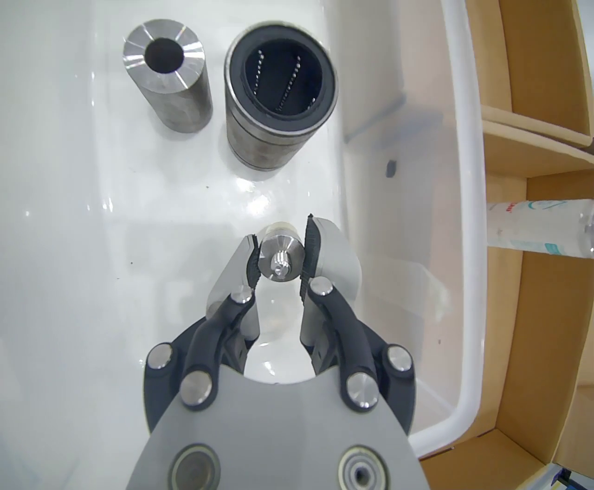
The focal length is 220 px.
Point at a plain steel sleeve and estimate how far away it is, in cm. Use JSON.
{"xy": [167, 77], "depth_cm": 10.3}
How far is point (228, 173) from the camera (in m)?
0.159
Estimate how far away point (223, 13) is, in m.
0.150
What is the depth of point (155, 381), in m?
0.063
